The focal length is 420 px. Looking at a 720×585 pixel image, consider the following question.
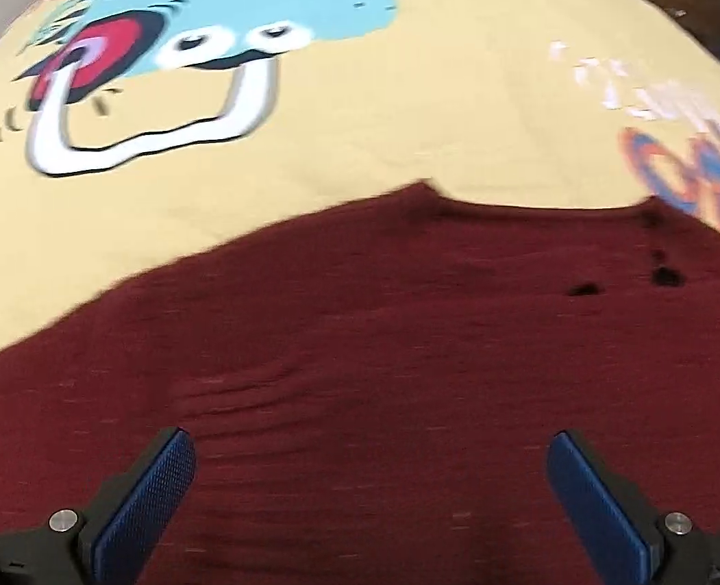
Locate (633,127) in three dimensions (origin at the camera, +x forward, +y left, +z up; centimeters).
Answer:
(35.0, -27.7, 17.3)

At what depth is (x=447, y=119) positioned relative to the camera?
1.077ft

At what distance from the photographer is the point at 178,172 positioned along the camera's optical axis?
0.968 ft

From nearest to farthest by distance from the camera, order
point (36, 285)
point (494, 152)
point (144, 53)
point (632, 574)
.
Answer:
point (632, 574), point (36, 285), point (494, 152), point (144, 53)

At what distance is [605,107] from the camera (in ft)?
1.187

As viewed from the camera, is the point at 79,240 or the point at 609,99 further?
the point at 609,99

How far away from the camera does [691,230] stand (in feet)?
0.866

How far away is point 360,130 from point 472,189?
0.326 ft

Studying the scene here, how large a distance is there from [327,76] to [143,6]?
15.26 inches

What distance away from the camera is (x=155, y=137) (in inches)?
12.48

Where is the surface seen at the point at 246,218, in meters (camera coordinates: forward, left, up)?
(0.273, 0.075, 0.049)

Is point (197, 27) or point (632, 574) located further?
point (197, 27)

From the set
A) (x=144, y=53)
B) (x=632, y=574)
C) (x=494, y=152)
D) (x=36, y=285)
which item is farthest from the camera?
(x=144, y=53)

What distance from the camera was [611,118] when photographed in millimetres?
353

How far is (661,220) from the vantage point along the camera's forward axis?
0.882 ft

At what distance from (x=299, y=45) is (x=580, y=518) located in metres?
0.447

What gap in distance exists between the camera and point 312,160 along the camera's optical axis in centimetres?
30.0

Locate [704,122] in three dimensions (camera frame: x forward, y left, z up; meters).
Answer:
(0.389, -0.445, 0.231)

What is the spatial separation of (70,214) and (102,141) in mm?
83

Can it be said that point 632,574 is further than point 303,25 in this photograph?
No

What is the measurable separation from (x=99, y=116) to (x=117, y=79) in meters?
0.067

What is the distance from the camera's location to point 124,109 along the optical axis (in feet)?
1.116

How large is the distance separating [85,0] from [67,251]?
64.4 centimetres
